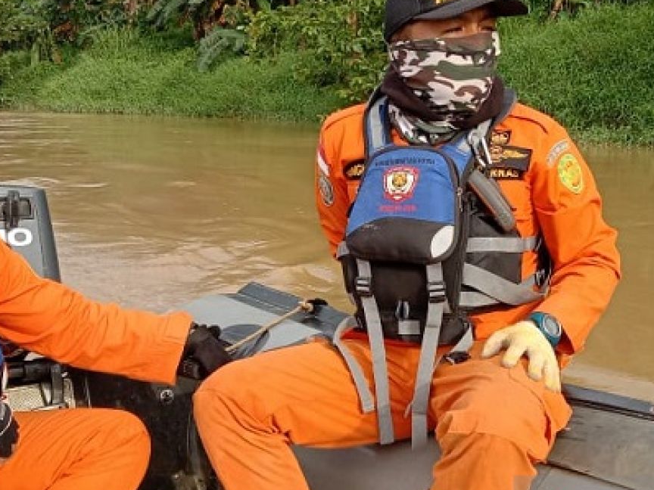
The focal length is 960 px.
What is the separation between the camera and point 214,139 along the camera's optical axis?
1364cm

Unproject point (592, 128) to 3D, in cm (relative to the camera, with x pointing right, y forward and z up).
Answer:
(301, 1091, 132)

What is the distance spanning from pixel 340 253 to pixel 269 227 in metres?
5.03

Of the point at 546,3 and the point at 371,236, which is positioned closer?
the point at 371,236

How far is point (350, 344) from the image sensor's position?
2.20 meters

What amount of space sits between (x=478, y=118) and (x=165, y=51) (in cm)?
2023

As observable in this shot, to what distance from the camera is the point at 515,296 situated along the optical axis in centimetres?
210

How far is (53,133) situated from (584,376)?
12.6 metres

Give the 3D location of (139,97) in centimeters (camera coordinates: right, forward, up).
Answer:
(-391, 1997, 307)

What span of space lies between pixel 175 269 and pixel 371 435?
4079mm

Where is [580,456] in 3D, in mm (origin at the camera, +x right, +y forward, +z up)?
(478, 1810, -400)

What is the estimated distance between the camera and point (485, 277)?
2070 millimetres

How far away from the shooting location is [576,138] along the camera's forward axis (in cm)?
1086

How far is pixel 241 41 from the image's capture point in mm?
18303

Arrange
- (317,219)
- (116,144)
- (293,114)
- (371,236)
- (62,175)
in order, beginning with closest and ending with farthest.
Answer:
1. (371,236)
2. (317,219)
3. (62,175)
4. (116,144)
5. (293,114)

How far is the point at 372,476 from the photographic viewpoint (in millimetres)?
2041

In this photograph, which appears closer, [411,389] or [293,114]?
[411,389]

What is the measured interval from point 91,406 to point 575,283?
4.33 ft

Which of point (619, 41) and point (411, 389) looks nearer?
point (411, 389)

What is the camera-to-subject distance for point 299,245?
661 centimetres

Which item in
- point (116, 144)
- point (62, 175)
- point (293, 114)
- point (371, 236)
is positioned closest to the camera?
point (371, 236)

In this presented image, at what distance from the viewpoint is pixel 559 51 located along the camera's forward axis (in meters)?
12.0

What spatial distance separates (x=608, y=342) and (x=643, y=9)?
354 inches
